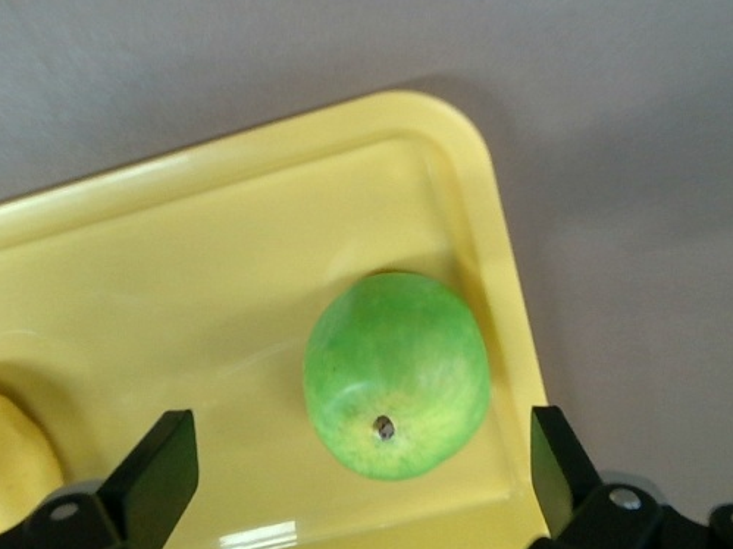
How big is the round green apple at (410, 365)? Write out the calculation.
Actual size ≈ 7.7 cm
Opposite edges: (316, 431), (475, 320)
Size in the image = √((475 − 316)² + (431 − 320)²) = 194 px
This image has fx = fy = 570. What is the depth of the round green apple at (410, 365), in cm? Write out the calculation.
Distance from the camera = focal length × actual size / size in the image = 570 × 7.7 / 194 = 22.6 cm
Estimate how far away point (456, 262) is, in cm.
26.1
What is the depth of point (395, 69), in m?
0.237
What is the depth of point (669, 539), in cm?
9.9
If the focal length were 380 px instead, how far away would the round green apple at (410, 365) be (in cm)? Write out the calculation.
Distance from the camera = focal length × actual size / size in the image = 380 × 7.7 / 194 = 15.1 cm
